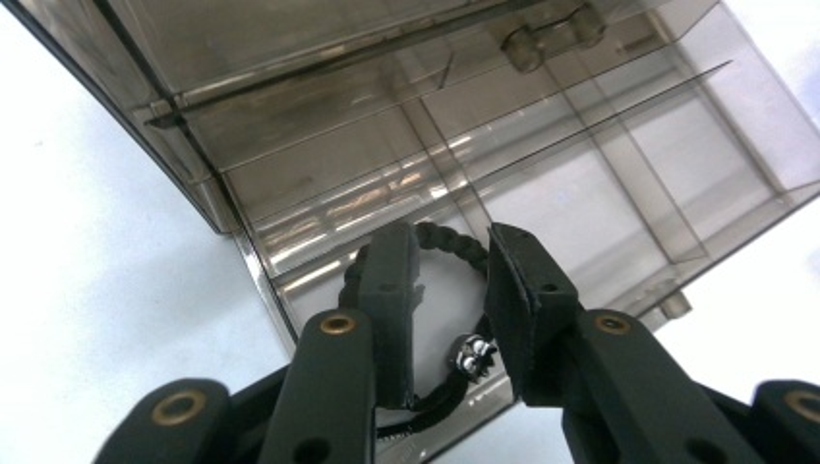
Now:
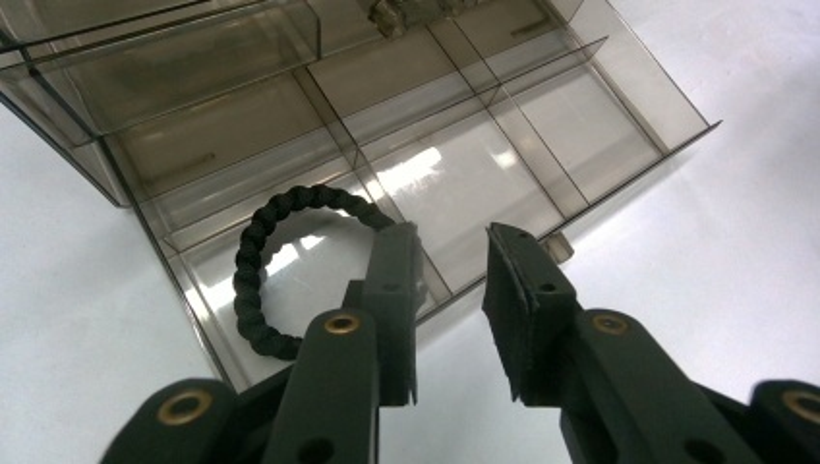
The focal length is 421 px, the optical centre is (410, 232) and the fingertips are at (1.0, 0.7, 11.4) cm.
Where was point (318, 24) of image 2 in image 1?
[450, 57]
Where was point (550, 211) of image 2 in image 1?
[655, 253]
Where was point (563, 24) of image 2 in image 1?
[673, 41]
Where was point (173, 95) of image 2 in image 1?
[293, 131]
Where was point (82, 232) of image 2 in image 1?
[182, 258]
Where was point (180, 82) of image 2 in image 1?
[301, 118]
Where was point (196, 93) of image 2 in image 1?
[311, 128]
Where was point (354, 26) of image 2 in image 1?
[483, 56]
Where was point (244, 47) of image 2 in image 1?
[367, 83]
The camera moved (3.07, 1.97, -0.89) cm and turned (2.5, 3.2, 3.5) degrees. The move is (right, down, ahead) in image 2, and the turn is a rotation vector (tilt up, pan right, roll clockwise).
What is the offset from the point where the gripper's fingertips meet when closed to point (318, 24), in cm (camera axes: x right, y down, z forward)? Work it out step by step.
In image 1: (450, 57)
Lens distortion: small
Corrected for the turn = (450, 57) rotated by (-2.5, -3.2, -3.5) degrees = (416, 77)
Disparity in x = 416 - 318 = 98 px
Pixels from centre = 416 - 410 = 6 px
Depth = (focal length × move right - pixels from centre × move ahead) / disparity = (421 × 3.07 - 6 × (-0.89)) / 98 = (1292.47 - (-5.34)) / 98 = 1297.81 / 98 = 13.2 cm
Right of the camera = (x - centre x) × depth / focal length = (318 - 410) × 13.2 / 421 = -2.9 cm
Down from the camera = (y - centre y) × depth / focal length = (24 - 232) × 13.2 / 421 = -6.5 cm
Offset = (right, down, depth) - fingertips = (-2.9, -6.5, 13.2) - (1.0, 0.7, 11.4) = (-3.9, -7.2, 1.8) cm
If I closed now, would that point be between the fingertips? no
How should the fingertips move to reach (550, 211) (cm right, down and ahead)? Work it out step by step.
In image 1: (655, 253)
Lens distortion: small
Corrected for the turn = (655, 253) rotated by (-2.5, -3.2, -3.5) degrees = (626, 257)
Disparity in x = 626 - 550 = 76 px
Pixels from centre = 626 - 410 = 216 px
Depth = (focal length × move right - pixels from centre × move ahead) / disparity = (421 × 3.07 - 216 × (-0.89)) / 76 = (1292.47 - (-192.24)) / 76 = 1484.71 / 76 = 19.5 cm
Right of the camera = (x - centre x) × depth / focal length = (550 - 410) × 19.5 / 421 = 6.5 cm
Down from the camera = (y - centre y) × depth / focal length = (211 - 232) × 19.5 / 421 = -1.0 cm
Offset = (right, down, depth) - fingertips = (6.5, -1.0, 19.5) - (1.0, 0.7, 11.4) = (5.5, -1.7, 8.1) cm
If I closed now, would that point be between the fingertips? no
